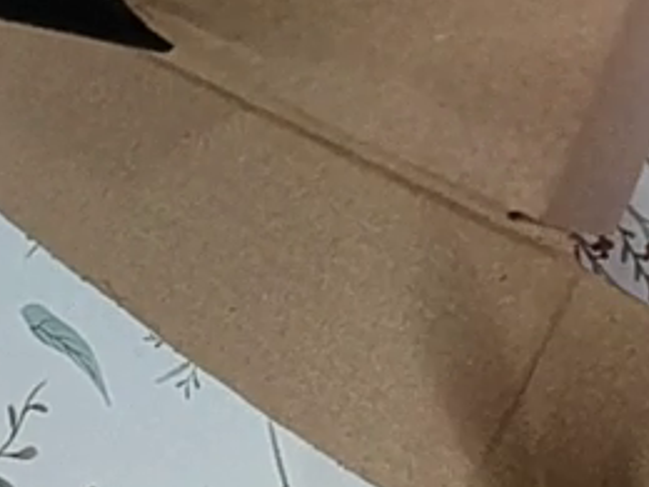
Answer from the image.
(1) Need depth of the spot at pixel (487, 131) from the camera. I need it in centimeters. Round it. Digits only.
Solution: 8
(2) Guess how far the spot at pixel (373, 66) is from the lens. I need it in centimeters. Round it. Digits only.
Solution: 8
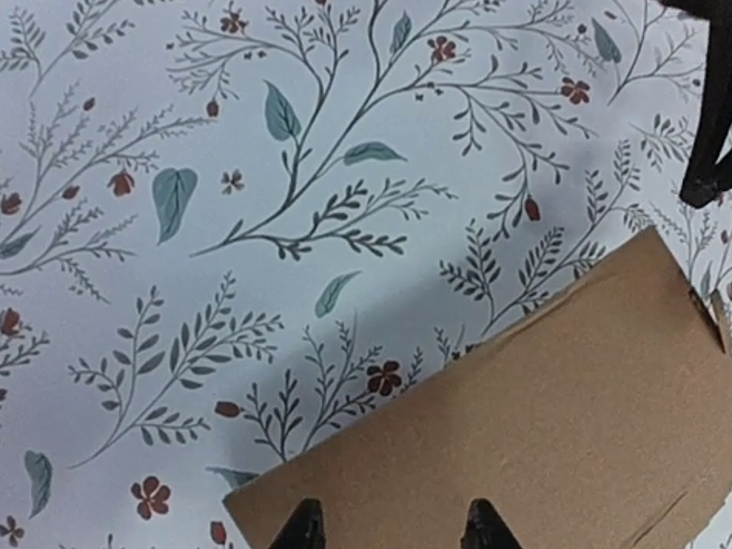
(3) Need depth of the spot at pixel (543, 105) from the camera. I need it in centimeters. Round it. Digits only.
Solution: 25
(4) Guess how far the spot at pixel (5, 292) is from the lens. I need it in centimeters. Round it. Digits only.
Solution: 19
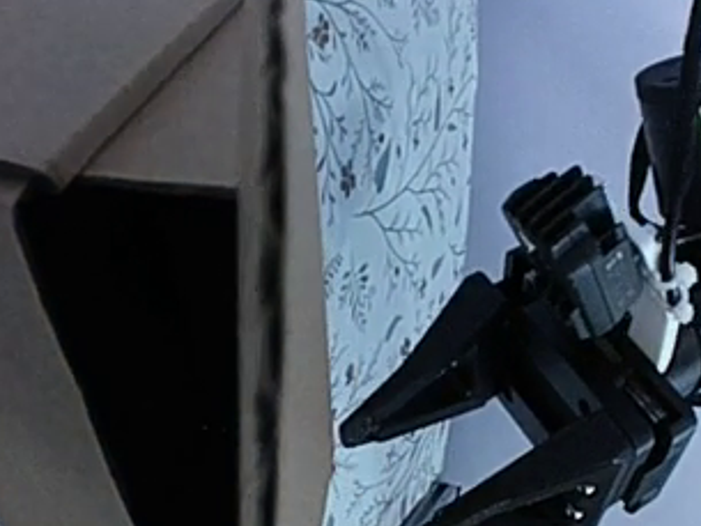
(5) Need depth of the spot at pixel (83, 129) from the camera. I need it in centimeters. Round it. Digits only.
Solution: 10
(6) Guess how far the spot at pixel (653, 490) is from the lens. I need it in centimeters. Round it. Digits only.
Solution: 28
